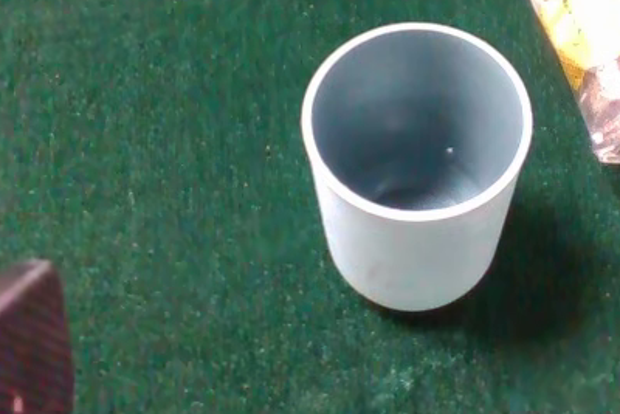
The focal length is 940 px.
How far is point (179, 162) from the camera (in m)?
0.400
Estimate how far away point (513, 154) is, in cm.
30.9
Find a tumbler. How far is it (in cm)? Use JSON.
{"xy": [416, 165], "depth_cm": 38.2}
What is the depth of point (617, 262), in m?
0.383
